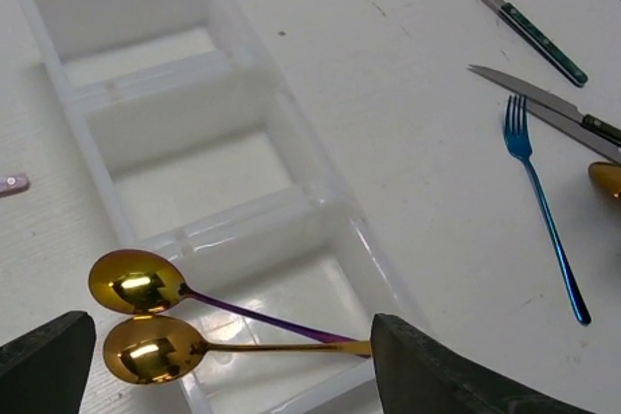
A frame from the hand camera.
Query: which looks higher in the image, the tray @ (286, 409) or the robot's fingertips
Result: The robot's fingertips.
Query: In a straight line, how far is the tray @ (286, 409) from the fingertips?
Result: Approximately 15.9 centimeters.
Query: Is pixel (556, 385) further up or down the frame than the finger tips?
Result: Down.
